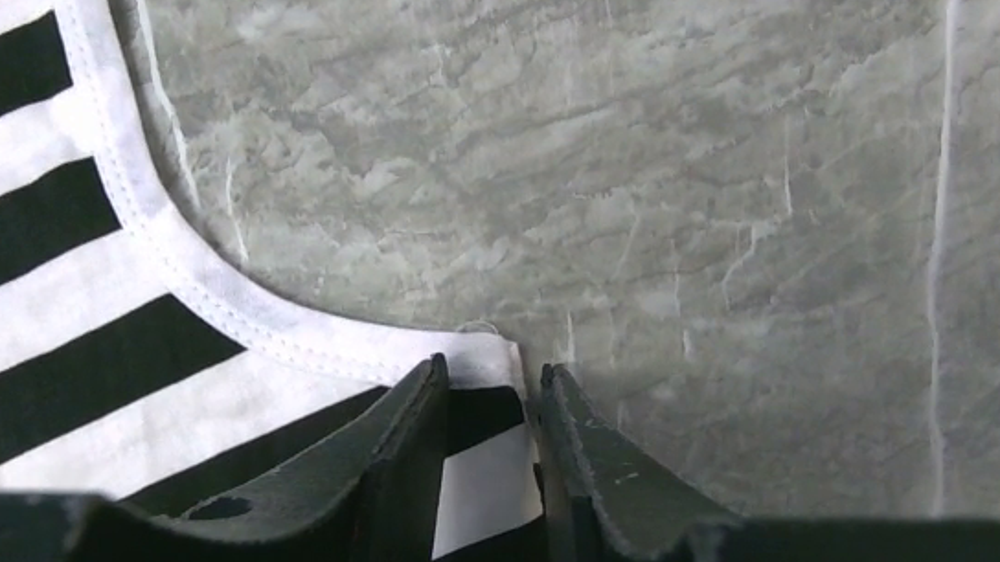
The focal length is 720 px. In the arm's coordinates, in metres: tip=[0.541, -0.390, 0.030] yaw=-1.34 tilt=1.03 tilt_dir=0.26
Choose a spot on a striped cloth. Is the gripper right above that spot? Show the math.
Striped cloth: pixel (113, 362)
Where the gripper would land: (495, 379)
Gap right in the picture ≈ -0.089 m
Gap up in the picture ≈ 0.002 m
Picture right, in the arm's axes = (cos(yaw), sin(yaw)) = (cos(-1.34), sin(-1.34)) = (0.229, -0.973)
Picture up, in the arm's axes = (-sin(yaw), cos(yaw)) = (0.973, 0.229)
Move = gap right × picture right + gap up × picture up = -0.089 × (0.229, -0.973) + 0.002 × (0.973, 0.229) = (-0.018, 0.087) m
Target = tip + move = (0.541, -0.390) + (-0.018, 0.087) = (0.523, -0.303) m
Length of the move = √((-0.018)² + 0.087²) = 0.089 m
Lined up (within 0.02 m)? 0.089 ≥ 0.02, so no
